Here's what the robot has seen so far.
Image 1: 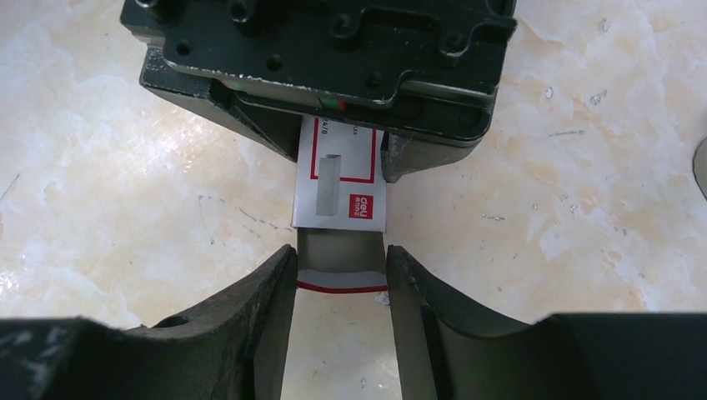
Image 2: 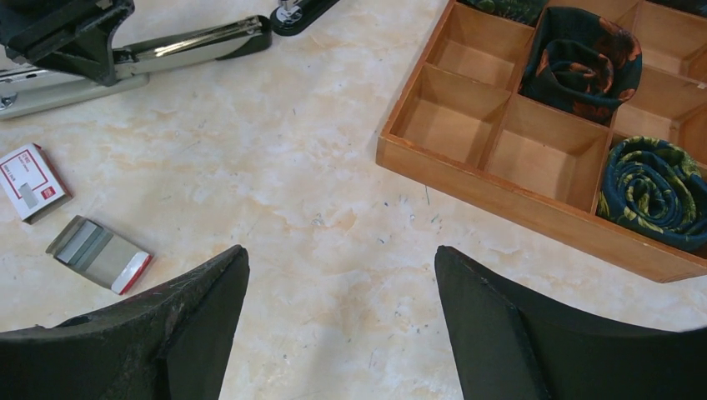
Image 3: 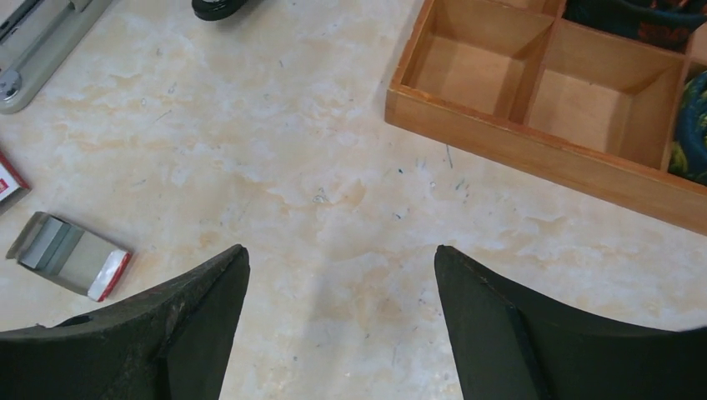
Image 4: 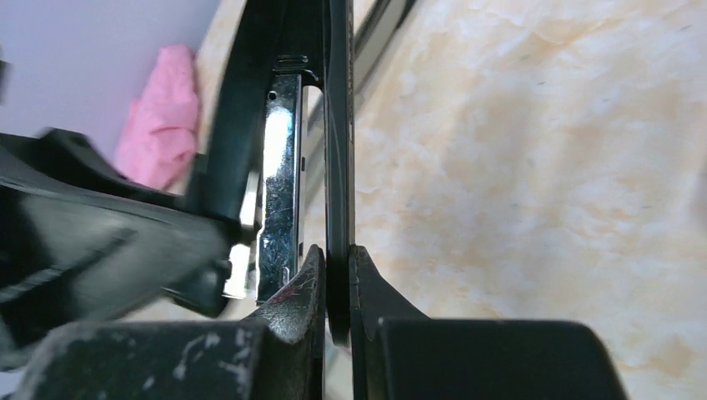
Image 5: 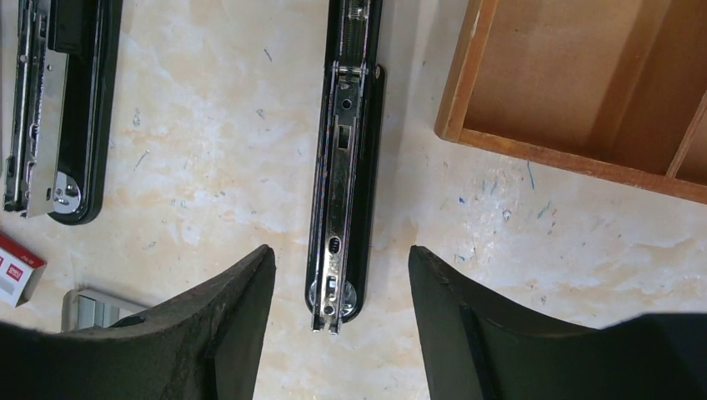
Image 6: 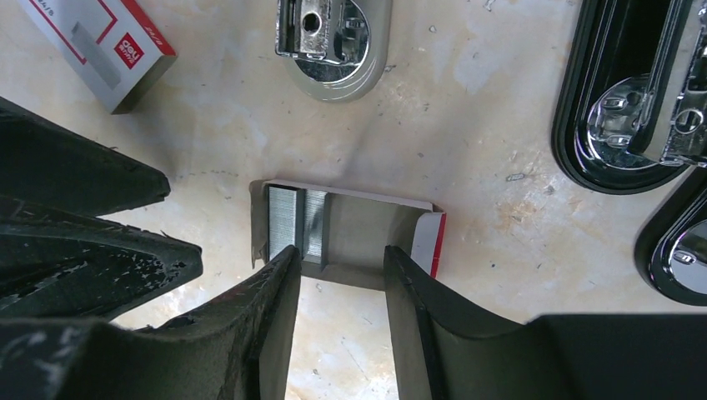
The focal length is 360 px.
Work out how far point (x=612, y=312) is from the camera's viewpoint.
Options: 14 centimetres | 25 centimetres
14 centimetres
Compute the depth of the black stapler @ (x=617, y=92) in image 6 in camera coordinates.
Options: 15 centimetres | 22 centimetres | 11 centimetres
11 centimetres
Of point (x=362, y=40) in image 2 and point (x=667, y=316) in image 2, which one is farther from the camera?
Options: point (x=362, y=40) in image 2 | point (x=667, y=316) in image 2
point (x=362, y=40) in image 2
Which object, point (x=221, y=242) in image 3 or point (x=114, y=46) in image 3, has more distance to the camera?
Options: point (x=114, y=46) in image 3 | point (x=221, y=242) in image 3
point (x=114, y=46) in image 3
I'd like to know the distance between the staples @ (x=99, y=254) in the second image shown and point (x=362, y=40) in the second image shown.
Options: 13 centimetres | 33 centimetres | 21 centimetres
33 centimetres
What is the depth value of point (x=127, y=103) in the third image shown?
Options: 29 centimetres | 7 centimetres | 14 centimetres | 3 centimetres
29 centimetres
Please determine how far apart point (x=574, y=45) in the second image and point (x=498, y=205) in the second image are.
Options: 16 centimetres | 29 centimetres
16 centimetres
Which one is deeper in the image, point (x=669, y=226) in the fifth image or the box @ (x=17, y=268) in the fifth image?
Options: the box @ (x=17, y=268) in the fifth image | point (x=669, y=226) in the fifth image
the box @ (x=17, y=268) in the fifth image
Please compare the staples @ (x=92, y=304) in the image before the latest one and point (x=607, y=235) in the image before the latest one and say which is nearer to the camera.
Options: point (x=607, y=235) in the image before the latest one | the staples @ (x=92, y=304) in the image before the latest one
point (x=607, y=235) in the image before the latest one
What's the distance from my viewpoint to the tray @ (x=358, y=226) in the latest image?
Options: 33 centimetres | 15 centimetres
15 centimetres
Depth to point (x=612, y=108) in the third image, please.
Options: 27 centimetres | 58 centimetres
27 centimetres
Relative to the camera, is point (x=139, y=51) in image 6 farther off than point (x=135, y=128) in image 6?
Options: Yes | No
No
